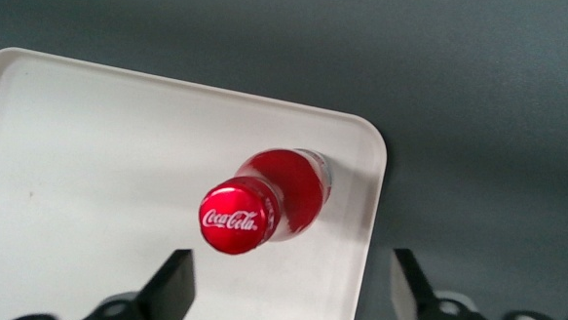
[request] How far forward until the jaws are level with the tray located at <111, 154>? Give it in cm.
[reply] 18.6 cm
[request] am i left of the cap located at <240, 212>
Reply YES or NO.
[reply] NO
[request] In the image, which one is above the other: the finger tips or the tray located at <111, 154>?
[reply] the tray located at <111, 154>
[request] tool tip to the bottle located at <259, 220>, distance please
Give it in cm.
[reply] 2.3 cm
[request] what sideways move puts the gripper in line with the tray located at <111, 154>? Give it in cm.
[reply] 17.4 cm to the left
